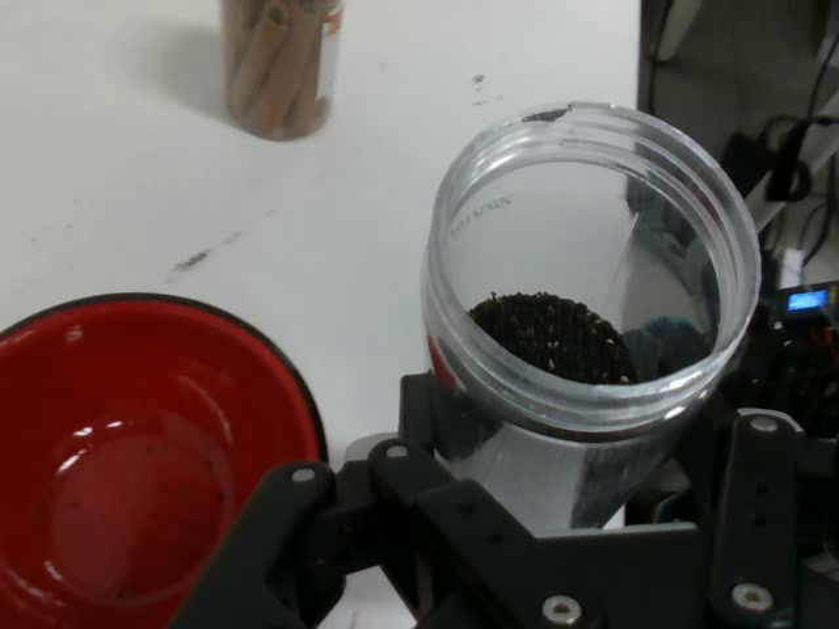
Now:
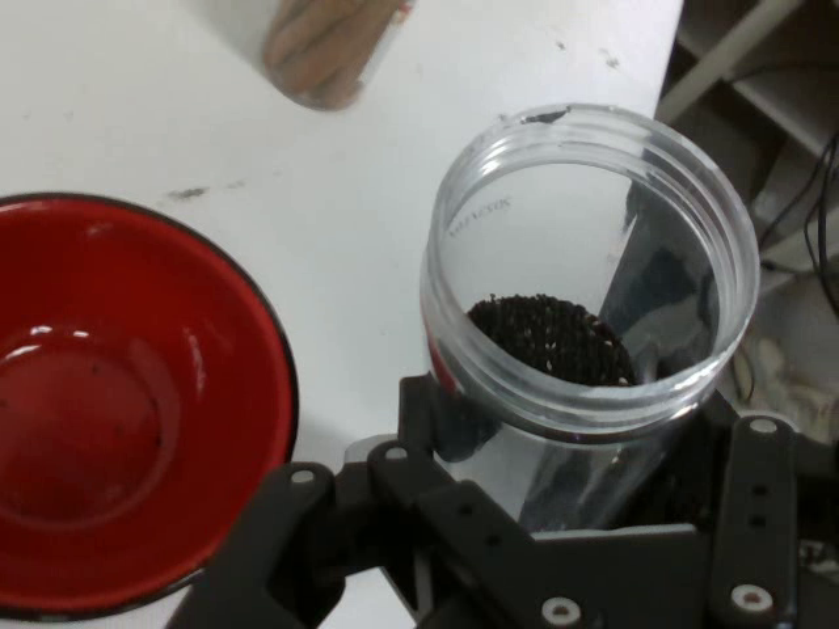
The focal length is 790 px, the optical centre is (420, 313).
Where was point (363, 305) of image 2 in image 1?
[384, 312]
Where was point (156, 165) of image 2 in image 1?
[156, 244]
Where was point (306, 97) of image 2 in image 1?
[277, 132]
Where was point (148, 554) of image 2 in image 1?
hidden
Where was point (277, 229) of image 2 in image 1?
[282, 267]
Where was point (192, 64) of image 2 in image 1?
[164, 139]
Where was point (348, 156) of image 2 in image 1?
[333, 174]
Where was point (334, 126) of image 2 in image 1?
[313, 150]
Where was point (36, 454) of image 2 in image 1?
[113, 540]
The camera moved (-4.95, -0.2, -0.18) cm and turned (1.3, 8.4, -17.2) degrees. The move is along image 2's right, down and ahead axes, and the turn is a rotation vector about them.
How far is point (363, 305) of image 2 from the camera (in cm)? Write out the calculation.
Same point in image 1: (384, 312)
Lens distortion: small
With the camera's turn undone = (384, 312) rotated by (-1.3, -8.4, 17.2) degrees = (267, 302)
Parallax in x = 267 - 363 = -96 px
Pixels from centre = 267 - 420 = -153 px
Depth = (focal length * move right - pixels from centre * move ahead) / parallax = (790 * (-4.95) - (-153) * (-0.18)) / (-96) = (-3910.5 - 27.54) / (-96) = -3938.04 / (-96) = 41.0 cm
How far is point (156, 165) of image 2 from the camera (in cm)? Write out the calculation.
Same point in image 1: (156, 244)
Lens distortion: small
With the camera's turn undone = (156, 244) rotated by (-1.3, -8.4, 17.2) degrees = (55, 161)
Parallax in x = 55 - 156 = -101 px
Pixels from centre = 55 - 420 = -365 px
Depth = (focal length * move right - pixels from centre * move ahead) / parallax = (790 * (-4.95) - (-365) * (-0.18)) / (-101) = (-3910.5 - 65.7) / (-101) = -3976.2 / (-101) = 39.4 cm
